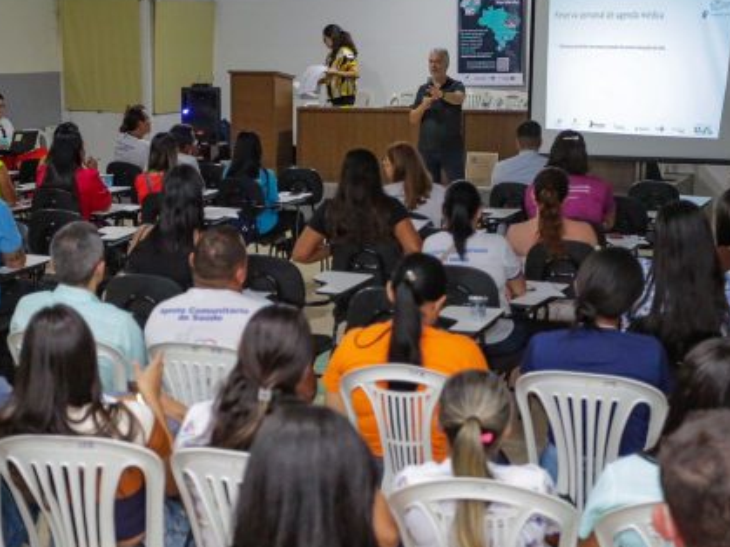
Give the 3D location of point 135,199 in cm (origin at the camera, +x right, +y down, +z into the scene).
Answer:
(-180, -58, 974)

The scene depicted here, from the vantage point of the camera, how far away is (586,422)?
3.92m

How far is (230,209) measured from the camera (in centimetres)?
887

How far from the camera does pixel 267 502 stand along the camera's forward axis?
2.06 meters

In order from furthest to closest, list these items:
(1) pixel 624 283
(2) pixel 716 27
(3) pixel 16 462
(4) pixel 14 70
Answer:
(4) pixel 14 70 → (2) pixel 716 27 → (1) pixel 624 283 → (3) pixel 16 462

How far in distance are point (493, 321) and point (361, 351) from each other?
1.29m

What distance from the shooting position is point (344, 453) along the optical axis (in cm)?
209

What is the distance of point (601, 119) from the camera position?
37.7ft

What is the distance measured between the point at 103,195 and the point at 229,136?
18.8 feet

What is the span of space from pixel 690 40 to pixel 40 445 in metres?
8.95

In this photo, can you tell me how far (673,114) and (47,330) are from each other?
8794 mm

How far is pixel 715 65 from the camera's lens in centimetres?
1088

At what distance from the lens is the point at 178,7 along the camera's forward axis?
1530 centimetres

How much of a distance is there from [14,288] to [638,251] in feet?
11.3

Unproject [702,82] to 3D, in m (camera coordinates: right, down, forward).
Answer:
(2.89, -1.63, 10.96)

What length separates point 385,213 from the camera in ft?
22.3

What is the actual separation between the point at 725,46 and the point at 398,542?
8695mm

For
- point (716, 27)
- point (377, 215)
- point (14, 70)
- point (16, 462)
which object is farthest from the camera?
point (14, 70)

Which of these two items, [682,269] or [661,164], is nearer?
[682,269]

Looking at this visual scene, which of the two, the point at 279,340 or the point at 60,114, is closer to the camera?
the point at 279,340

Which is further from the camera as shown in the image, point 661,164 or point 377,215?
point 661,164

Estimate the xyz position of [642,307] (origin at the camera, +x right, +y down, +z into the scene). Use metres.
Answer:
(1.06, 0.13, 4.85)

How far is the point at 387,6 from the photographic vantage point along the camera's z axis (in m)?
15.3
